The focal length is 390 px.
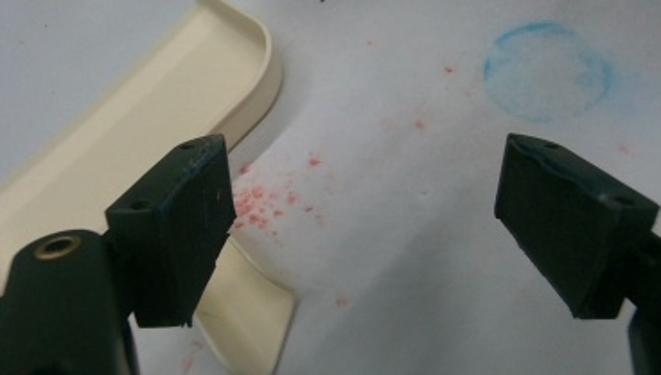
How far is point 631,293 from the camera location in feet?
0.237

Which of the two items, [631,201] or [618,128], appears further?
[618,128]

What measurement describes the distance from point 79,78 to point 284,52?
13.7cm

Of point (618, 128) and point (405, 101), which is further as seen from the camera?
point (405, 101)

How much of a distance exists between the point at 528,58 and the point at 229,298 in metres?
0.151

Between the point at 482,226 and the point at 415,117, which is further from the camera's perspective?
the point at 415,117

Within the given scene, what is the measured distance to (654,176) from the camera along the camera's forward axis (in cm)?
12.1

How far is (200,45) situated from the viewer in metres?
0.215

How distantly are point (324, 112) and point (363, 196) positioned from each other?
4.6 cm

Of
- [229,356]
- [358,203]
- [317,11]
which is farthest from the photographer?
[317,11]

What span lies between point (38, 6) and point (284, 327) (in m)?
0.316

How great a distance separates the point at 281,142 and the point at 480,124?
0.083 metres

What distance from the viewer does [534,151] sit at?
90mm

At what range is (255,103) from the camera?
171mm

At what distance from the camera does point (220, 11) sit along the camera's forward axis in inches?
8.16

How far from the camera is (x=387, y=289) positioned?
0.432ft

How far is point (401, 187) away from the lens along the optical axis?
0.479 feet

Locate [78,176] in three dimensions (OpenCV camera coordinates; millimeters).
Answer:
(-128, -6, 201)

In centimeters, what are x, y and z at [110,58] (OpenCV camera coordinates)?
(-13.4, -7.9, 23.9)

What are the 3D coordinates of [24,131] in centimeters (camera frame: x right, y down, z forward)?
(-18.0, -3.3, 23.2)

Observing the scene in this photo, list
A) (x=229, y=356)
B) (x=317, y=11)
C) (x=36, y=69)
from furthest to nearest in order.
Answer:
(x=36, y=69), (x=317, y=11), (x=229, y=356)

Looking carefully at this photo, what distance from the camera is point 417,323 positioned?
0.409 feet

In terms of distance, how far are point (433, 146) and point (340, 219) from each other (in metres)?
0.046
